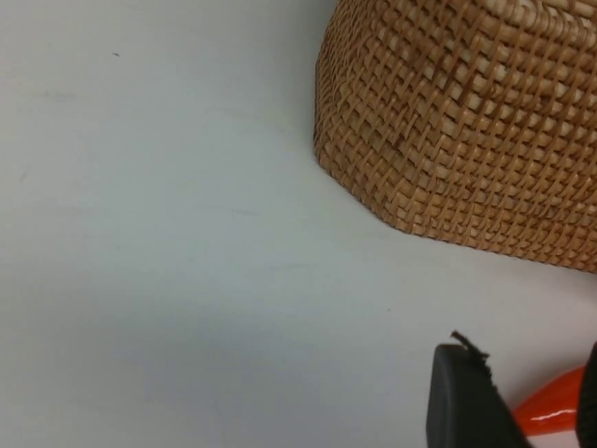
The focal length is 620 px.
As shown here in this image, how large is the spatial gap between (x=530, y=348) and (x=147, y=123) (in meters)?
0.213

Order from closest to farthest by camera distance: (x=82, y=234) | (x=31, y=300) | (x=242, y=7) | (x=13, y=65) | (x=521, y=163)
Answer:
(x=31, y=300) → (x=82, y=234) → (x=521, y=163) → (x=13, y=65) → (x=242, y=7)

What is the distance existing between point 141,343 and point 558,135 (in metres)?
0.193

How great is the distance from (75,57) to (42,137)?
69 millimetres

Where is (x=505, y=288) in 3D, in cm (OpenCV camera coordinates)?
(10.2, 3.2, 30.8)

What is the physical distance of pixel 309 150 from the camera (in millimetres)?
338

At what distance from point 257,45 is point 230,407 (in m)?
0.255

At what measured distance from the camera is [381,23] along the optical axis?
27.9 cm

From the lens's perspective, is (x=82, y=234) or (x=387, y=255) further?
(x=387, y=255)

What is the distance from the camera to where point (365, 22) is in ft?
0.956

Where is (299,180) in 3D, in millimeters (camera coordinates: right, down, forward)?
(1, -22, 318)

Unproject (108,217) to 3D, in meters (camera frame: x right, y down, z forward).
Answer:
(-0.080, -0.003, 0.262)

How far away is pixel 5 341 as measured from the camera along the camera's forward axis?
8.27 inches

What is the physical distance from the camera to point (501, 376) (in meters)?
0.267

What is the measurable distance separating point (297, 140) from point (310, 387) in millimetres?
151

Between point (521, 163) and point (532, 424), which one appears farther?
point (521, 163)

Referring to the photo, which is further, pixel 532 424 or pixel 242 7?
pixel 242 7

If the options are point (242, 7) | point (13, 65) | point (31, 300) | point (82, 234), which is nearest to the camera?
point (31, 300)

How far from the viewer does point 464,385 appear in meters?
0.096

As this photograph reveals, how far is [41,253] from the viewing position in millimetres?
239

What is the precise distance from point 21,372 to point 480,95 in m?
0.202

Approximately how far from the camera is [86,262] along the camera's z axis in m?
0.242

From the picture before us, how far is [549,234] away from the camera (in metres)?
0.314
